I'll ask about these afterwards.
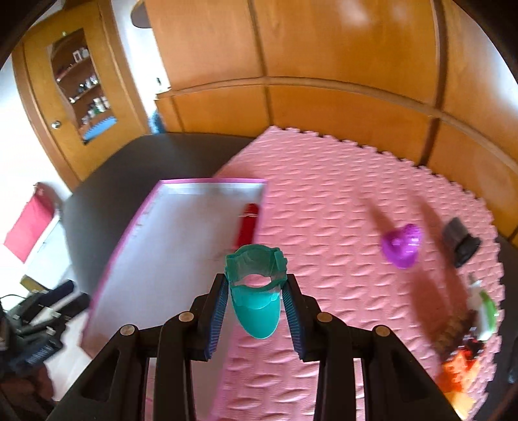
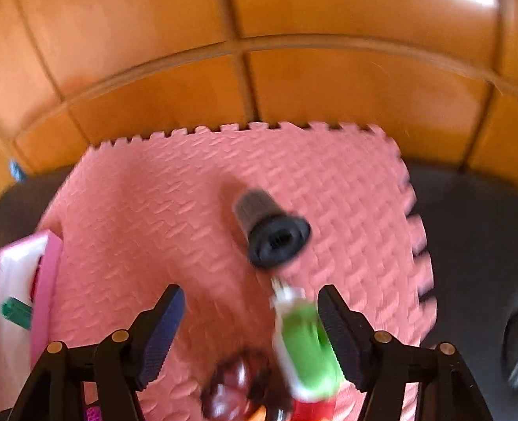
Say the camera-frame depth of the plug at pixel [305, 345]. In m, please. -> 0.129 m
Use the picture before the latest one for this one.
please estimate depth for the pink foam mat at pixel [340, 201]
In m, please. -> 0.276 m
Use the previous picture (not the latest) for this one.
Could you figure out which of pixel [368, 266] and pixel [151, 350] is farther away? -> pixel [368, 266]
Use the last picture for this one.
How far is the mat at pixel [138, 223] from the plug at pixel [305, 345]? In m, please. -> 0.237 m
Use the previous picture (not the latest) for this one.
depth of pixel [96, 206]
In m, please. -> 0.457 m
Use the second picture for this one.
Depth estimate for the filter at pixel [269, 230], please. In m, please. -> 0.187 m
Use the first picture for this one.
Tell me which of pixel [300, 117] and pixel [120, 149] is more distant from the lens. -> pixel [120, 149]
